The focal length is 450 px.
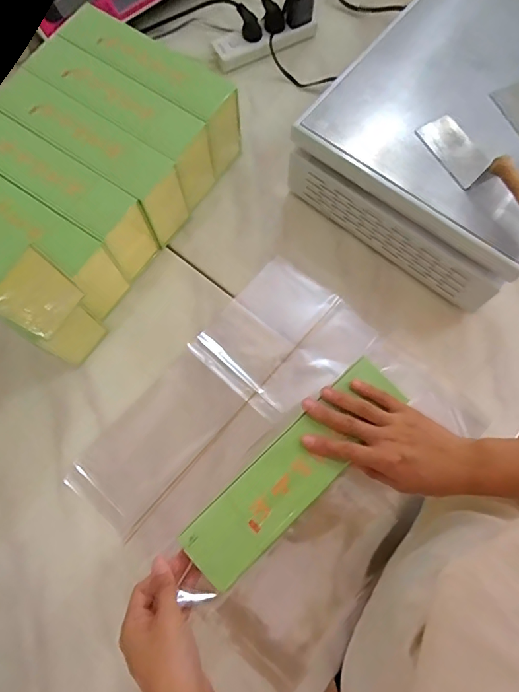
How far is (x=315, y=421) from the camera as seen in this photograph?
17.75 inches

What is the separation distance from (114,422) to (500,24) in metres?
0.713

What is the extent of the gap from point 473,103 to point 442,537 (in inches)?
19.81

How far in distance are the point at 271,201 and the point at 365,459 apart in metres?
0.418

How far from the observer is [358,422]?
442 mm

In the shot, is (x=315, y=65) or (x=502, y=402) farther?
(x=315, y=65)

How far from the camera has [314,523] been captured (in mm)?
559

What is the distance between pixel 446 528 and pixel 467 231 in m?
0.314

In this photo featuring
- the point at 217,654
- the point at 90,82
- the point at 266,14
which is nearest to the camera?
the point at 217,654

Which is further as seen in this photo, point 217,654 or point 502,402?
point 502,402

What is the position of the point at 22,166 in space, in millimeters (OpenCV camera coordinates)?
(-290, -220, 551)

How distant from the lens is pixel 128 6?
0.726m

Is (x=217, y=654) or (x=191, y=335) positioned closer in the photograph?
(x=217, y=654)

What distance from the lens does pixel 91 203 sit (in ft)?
1.763

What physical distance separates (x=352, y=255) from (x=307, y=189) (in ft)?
0.371

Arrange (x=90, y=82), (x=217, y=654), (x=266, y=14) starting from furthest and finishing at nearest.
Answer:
1. (x=266, y=14)
2. (x=90, y=82)
3. (x=217, y=654)

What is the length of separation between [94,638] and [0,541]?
16.0 cm

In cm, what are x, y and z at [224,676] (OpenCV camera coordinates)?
(-3.9, 36.6, 49.9)

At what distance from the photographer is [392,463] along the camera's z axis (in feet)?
1.391

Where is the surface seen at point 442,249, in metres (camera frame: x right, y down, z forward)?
(0.219, -0.115, 0.540)

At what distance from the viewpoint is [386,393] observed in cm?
45.5

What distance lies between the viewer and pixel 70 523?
0.543 meters

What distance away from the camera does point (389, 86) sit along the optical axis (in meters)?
0.554
